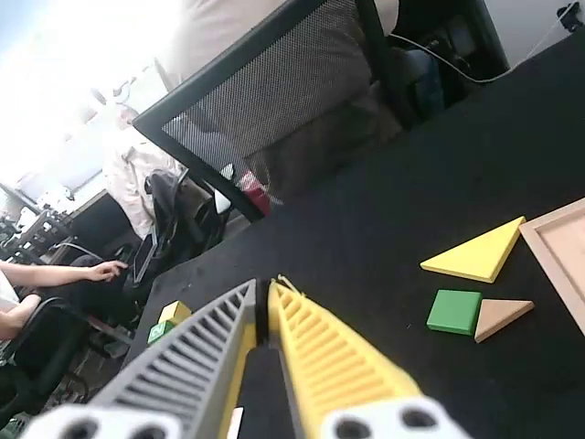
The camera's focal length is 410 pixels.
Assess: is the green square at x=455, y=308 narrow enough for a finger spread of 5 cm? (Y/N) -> Y
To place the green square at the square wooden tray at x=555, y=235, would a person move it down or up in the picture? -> Up
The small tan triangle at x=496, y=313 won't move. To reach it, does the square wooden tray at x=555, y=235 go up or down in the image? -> Down
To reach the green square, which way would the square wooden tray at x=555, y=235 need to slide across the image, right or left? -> Left
